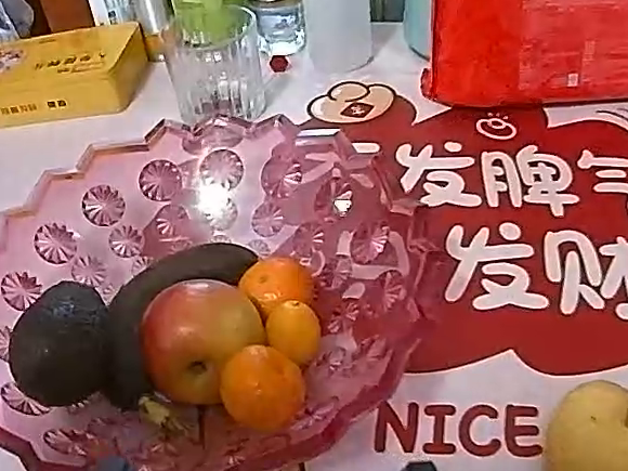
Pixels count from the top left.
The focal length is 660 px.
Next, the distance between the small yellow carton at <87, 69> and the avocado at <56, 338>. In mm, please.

346 millimetres.

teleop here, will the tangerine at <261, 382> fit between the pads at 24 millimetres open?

No.

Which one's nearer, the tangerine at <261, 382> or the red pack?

The tangerine.

